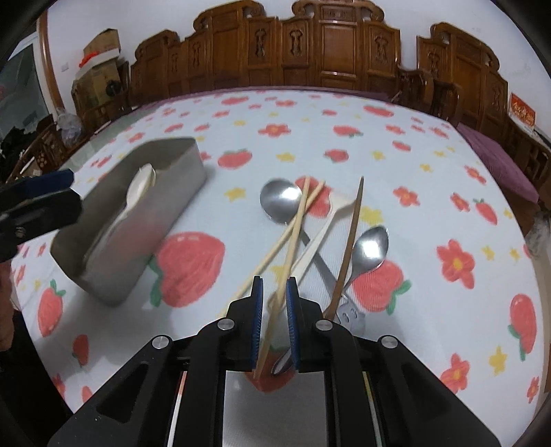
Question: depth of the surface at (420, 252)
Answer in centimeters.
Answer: 17 cm or so.

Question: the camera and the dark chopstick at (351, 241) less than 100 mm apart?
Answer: No.

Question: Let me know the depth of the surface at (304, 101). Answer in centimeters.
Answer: Roughly 46 cm from the viewpoint.

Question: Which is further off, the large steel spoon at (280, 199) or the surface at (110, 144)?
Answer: Looks like the surface at (110, 144).

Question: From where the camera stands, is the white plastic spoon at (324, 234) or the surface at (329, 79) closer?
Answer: The white plastic spoon at (324, 234) is closer.

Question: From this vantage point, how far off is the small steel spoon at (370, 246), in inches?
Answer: Looks like 6 in.

